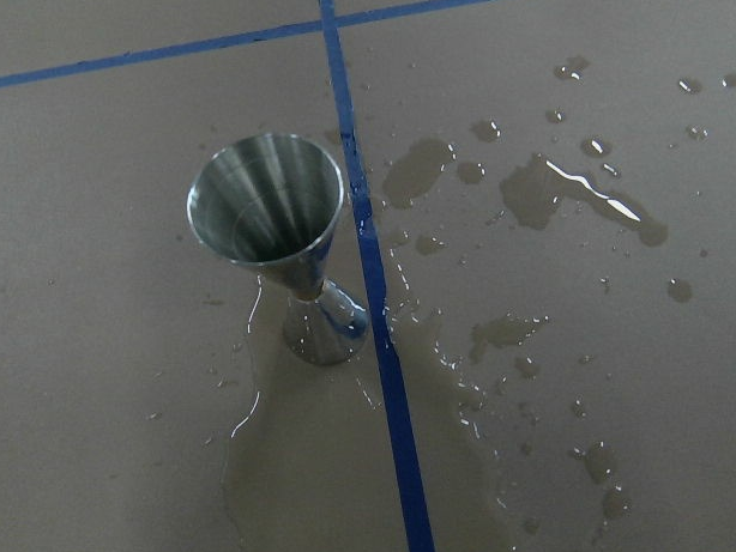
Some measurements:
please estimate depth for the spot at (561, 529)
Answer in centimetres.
Around 22.4 centimetres.
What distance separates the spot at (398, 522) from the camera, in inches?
Looks like 9.1 inches.
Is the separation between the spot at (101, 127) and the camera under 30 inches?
yes
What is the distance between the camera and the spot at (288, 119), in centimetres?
33.1 centimetres or so.
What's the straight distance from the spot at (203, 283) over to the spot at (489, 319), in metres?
0.146 metres or so.
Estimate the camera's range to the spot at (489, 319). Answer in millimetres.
The spot at (489, 319) sits about 266 millimetres away.
